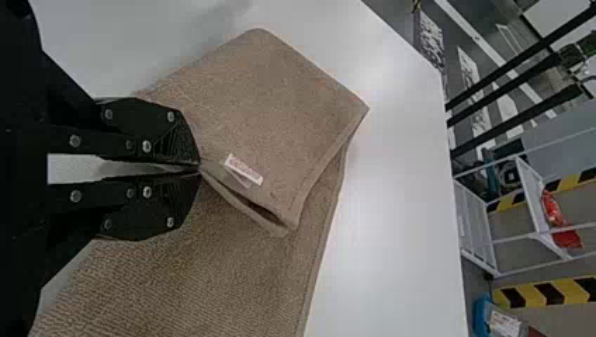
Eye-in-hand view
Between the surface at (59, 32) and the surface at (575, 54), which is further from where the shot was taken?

Looks like the surface at (575, 54).

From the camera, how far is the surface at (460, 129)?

Maybe 275.5cm.

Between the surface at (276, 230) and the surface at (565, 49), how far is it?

roughly 975.7cm

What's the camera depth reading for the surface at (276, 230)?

Its depth is about 24.6cm.

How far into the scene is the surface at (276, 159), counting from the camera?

Its depth is about 27.6cm.

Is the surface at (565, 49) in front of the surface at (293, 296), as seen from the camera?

no

